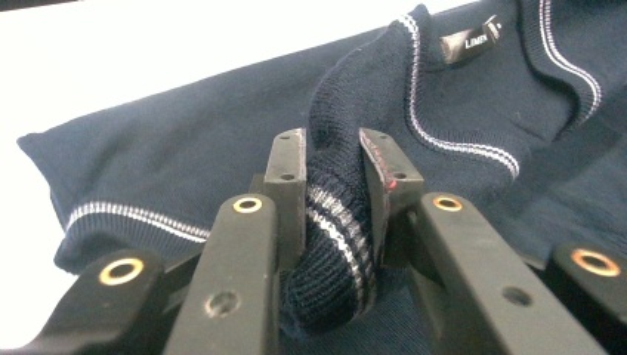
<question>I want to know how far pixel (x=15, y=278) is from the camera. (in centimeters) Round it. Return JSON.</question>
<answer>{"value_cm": 16}</answer>
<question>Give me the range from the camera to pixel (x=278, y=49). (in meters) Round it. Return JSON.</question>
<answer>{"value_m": 0.32}</answer>
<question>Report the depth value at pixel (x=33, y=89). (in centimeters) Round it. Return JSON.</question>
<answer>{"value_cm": 25}</answer>
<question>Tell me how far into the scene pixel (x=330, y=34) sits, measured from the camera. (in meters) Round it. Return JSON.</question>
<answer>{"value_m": 0.34}</answer>
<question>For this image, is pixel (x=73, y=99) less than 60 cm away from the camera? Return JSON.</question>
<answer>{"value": true}</answer>
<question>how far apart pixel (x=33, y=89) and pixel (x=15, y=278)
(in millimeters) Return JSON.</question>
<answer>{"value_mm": 162}</answer>
